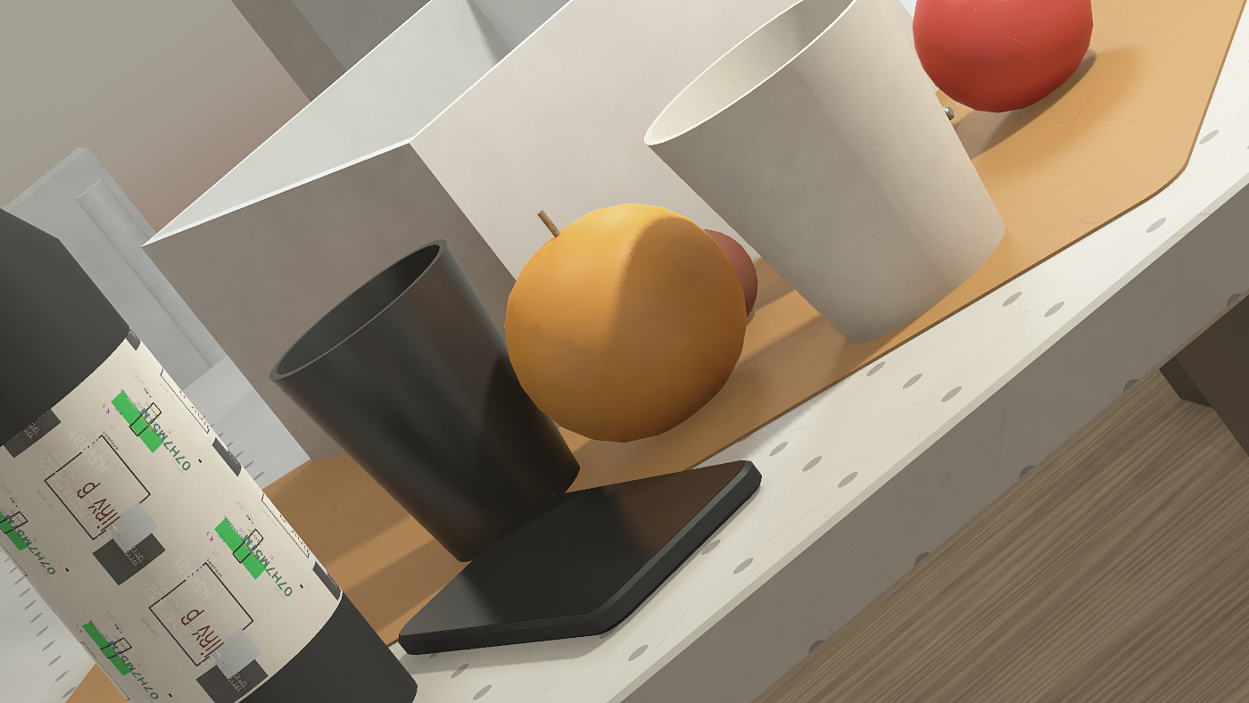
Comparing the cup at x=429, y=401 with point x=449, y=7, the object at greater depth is point x=449, y=7.
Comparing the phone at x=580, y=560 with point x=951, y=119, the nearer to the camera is the phone at x=580, y=560.
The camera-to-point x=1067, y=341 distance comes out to 1.13 m.
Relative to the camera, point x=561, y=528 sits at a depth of 1.28 m.
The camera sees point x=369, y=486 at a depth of 1.58 m.
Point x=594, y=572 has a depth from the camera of 1.21 m.
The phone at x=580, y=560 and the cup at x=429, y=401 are 0.12 m apart.
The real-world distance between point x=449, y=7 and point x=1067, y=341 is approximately 0.66 m.
